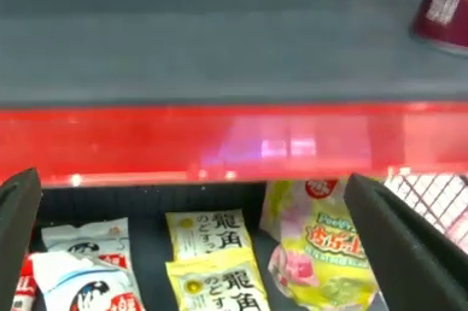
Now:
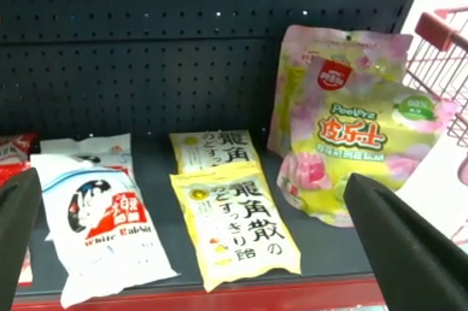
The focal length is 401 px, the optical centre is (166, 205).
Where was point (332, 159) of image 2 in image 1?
[319, 262]
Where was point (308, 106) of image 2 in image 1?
[296, 212]
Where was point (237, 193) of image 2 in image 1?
[229, 286]
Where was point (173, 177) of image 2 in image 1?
[168, 265]
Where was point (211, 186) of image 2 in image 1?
[205, 276]
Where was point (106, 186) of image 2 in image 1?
[105, 287]
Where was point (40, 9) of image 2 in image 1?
hidden
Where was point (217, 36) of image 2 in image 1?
hidden
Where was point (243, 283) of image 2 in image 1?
out of view
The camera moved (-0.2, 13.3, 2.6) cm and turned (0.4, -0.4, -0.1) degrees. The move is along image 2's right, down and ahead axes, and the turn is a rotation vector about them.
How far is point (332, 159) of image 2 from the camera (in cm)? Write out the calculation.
Same point in image 1: (319, 262)
Lens distortion: small
Corrected for the turn = (319, 262) rotated by (-0.4, 0.4, 0.1) degrees = (322, 265)
Shift in y = 265 − 159 = 106 px
Pixels from centre = 265 − 205 = 60 px
Depth = (focal length × move down − pixels from centre × move ahead) / shift = (401 × 13.3 − 60 × 2.6) / 106 = (5333.3 − 156) / 106 = 5177.3 / 106 = 48.8 cm
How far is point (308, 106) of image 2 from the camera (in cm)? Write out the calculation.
Same point in image 1: (296, 212)
Lens distortion: small
Corrected for the turn = (296, 212) rotated by (-0.4, 0.4, 0.1) degrees = (299, 215)
Shift in y = 215 − 106 = 109 px
Pixels from centre = 215 − 205 = 10 px
Depth = (focal length × move down − pixels from centre × move ahead) / shift = (401 × 13.3 − 10 × 2.6) / 109 = (5333.3 − 26) / 109 = 5307.3 / 109 = 48.7 cm
